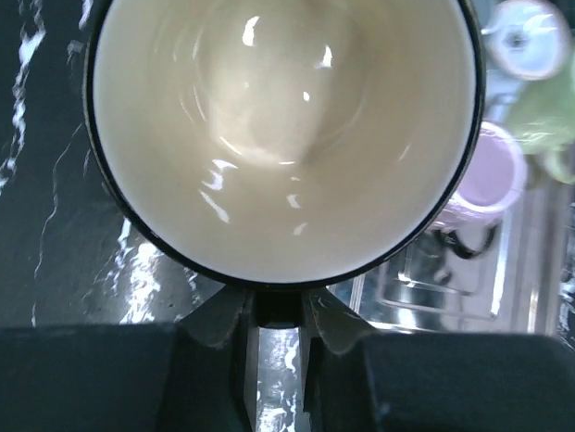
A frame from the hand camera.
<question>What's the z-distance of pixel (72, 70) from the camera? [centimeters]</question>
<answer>Looks like 30.6 cm.</answer>
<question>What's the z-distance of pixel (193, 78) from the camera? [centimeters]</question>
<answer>Looks like 12.4 cm.</answer>
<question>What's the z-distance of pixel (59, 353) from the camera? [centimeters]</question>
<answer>Looks like 3.2 cm.</answer>
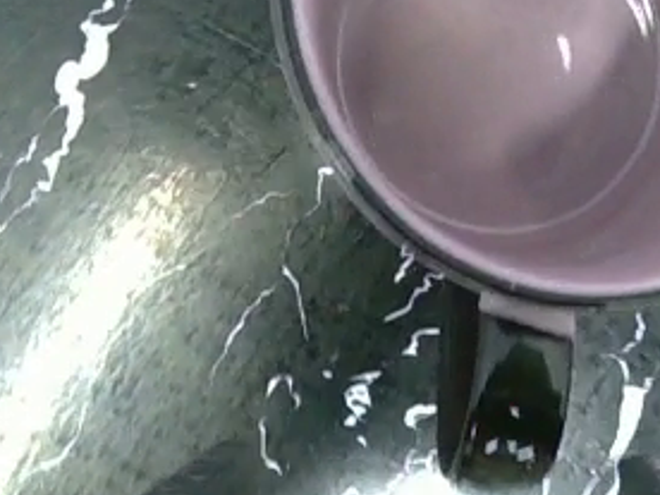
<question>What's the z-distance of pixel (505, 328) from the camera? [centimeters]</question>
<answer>Looks like 13.8 cm.</answer>
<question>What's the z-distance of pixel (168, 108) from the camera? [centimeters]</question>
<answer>Looks like 21.2 cm.</answer>
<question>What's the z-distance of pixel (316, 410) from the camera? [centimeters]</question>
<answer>Looks like 21.5 cm.</answer>
